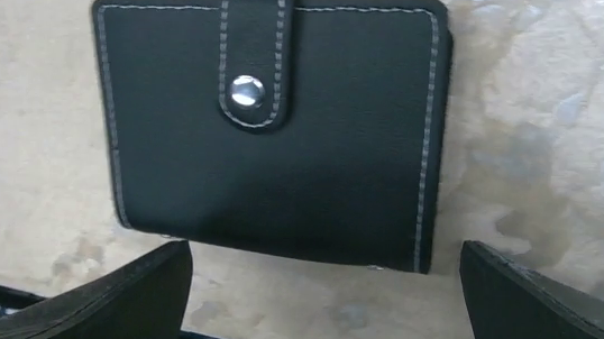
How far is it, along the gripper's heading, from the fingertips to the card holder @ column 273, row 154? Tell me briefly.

It's 0.7 in.

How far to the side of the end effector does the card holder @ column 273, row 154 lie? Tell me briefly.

Close to 0.6 in left.

